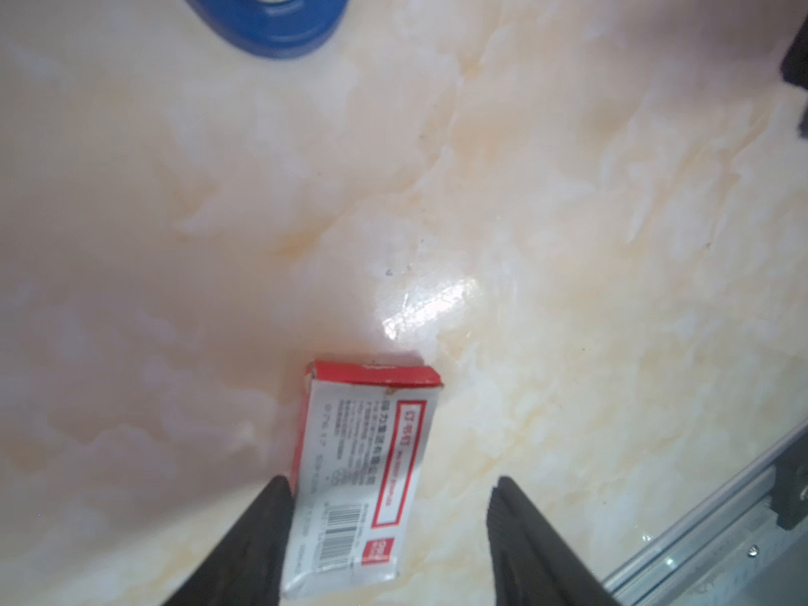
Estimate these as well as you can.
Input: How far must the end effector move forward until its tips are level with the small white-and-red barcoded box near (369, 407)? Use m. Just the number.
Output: 0.013
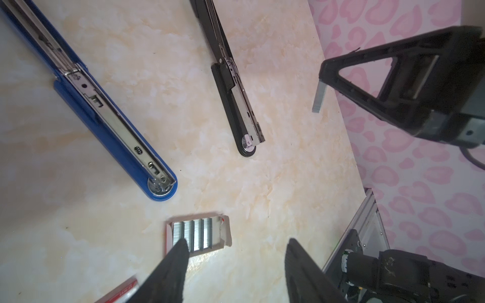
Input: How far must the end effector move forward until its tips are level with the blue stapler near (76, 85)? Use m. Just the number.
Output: 0.103
